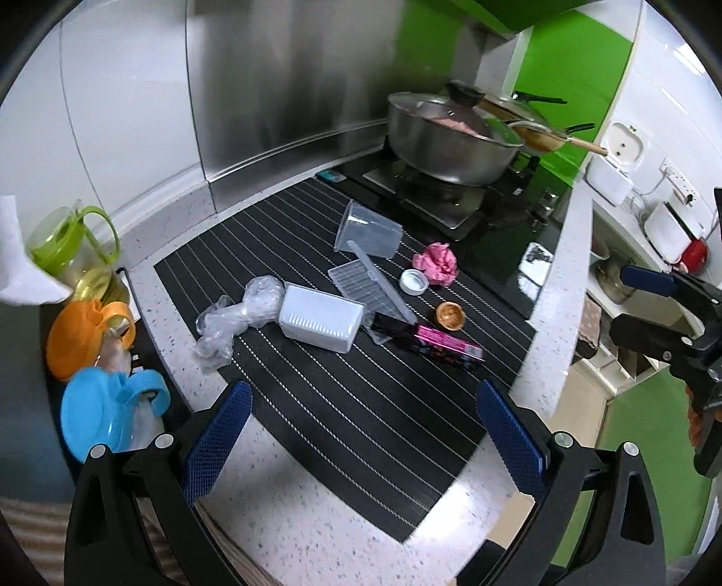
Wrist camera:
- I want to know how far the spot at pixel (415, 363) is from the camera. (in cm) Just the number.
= 27.8
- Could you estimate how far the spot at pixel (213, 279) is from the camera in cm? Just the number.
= 30.5
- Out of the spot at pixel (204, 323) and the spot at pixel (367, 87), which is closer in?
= spot at pixel (204, 323)
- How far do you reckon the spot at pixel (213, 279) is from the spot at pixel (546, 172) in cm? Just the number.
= 96.0
